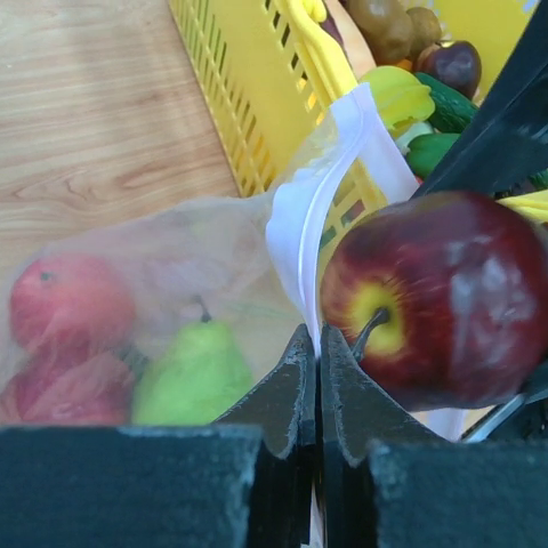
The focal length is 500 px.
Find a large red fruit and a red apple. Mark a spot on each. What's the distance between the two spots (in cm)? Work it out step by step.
Large red fruit: at (444, 259), depth ≈ 13.4 cm
Red apple: at (71, 388), depth ≈ 29.3 cm
Offset in the image plane ≈ 19.7 cm
Depth offset = 29.3 - 13.4 = 15.9 cm
Total distance = √(offset in the image plane² + depth offset²) = √(19.7² + 15.9²) = 25.3 cm
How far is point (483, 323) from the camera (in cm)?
13.2
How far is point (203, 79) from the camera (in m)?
0.49
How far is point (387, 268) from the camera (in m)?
0.14
